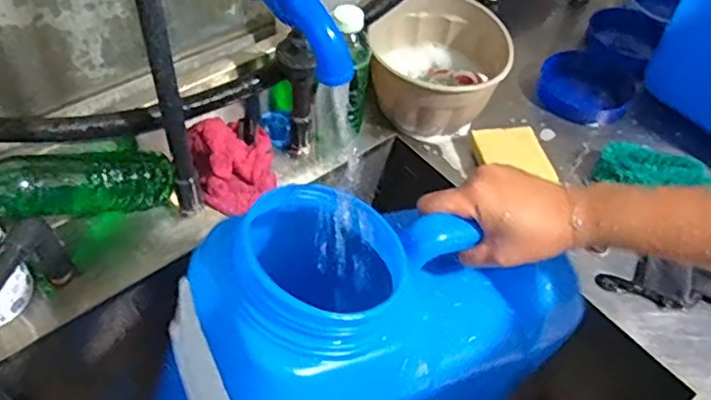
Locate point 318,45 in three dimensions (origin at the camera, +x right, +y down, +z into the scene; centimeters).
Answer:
(-1.9, -8.0, 31.6)

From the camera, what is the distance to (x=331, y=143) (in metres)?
0.747

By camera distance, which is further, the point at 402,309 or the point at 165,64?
the point at 165,64

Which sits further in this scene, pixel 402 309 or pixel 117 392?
pixel 117 392

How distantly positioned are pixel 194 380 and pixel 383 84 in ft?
1.325

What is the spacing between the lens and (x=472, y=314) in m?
0.496

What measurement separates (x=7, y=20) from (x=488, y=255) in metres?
0.542

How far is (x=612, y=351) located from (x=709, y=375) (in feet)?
0.614

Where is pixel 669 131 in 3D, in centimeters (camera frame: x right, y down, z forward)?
(40.9, -8.9, 79.6)

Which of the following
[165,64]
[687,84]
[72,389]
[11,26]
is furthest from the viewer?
[72,389]

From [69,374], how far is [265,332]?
588 mm

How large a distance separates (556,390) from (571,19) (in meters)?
0.578

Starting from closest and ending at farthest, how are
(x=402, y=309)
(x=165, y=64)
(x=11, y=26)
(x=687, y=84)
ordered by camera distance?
(x=402, y=309), (x=165, y=64), (x=11, y=26), (x=687, y=84)

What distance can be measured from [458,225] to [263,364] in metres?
0.177

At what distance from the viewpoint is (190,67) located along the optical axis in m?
0.799

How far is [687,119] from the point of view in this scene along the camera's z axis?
786 mm

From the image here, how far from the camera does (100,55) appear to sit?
0.720m

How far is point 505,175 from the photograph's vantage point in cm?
46.4

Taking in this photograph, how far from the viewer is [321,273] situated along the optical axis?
1.377ft

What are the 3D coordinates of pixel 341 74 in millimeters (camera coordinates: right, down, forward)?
(-8, -67, 322)

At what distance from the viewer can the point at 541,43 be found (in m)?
1.011

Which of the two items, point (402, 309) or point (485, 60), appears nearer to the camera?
point (402, 309)

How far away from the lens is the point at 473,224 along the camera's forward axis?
0.457m
